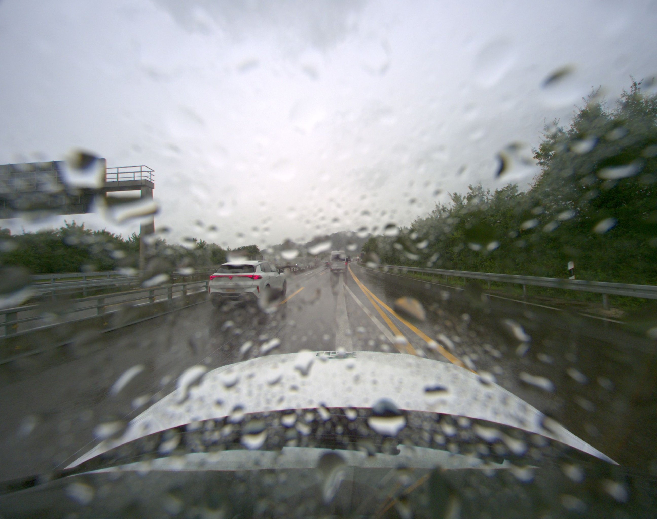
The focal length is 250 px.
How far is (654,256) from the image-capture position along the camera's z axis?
842 centimetres

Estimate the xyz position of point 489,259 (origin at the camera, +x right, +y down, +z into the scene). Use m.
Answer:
(10.08, 0.09, 15.89)

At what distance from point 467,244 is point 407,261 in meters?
15.2

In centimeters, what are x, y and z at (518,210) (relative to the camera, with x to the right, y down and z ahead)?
(1096, -279, 1451)

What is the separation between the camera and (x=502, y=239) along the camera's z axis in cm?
1501

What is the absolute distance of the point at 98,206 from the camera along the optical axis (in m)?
19.1

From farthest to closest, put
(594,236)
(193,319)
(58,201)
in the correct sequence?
(58,201)
(594,236)
(193,319)

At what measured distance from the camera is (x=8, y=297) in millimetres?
9559

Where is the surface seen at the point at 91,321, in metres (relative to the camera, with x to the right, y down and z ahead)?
(-5.23, 1.36, 5.32)

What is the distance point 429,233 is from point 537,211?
13.8 m

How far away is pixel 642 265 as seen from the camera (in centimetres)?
842

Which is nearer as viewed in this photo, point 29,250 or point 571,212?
point 571,212

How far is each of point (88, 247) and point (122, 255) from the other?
5063 millimetres

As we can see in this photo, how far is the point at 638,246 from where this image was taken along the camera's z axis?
28.2 ft

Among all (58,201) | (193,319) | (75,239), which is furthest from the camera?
(75,239)

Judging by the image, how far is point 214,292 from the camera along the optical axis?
23.5 ft

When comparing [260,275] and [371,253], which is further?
[371,253]

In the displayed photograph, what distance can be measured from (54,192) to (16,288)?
13674mm

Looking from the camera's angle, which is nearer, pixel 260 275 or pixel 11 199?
pixel 260 275

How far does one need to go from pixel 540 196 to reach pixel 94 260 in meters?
54.5

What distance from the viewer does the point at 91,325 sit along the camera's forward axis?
5.31 m

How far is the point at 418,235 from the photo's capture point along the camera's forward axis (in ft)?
98.1

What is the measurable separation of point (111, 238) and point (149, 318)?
4716 centimetres
